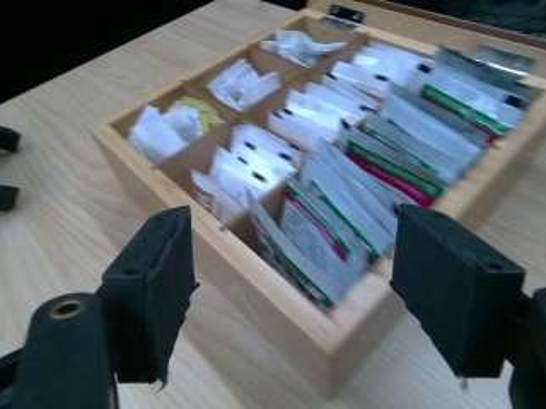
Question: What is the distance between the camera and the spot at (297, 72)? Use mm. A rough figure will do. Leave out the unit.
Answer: 291

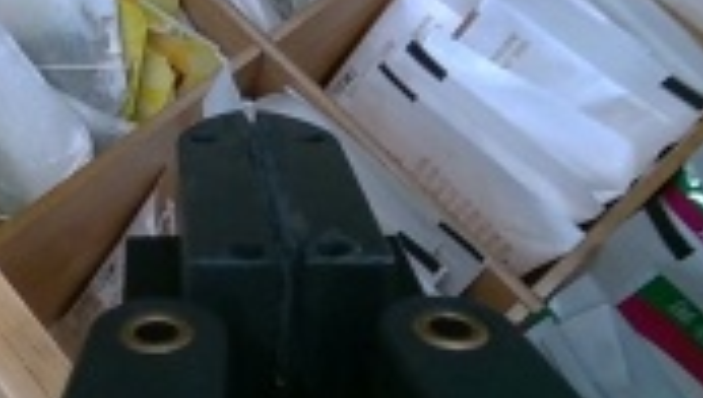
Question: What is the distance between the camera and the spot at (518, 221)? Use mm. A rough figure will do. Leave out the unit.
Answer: 171

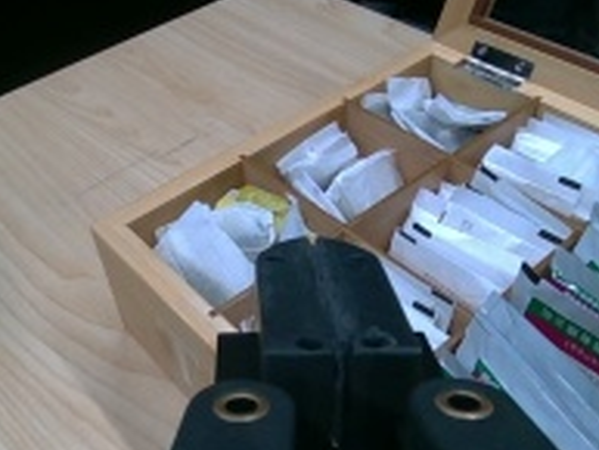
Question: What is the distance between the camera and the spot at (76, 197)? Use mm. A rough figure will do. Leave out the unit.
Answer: 425

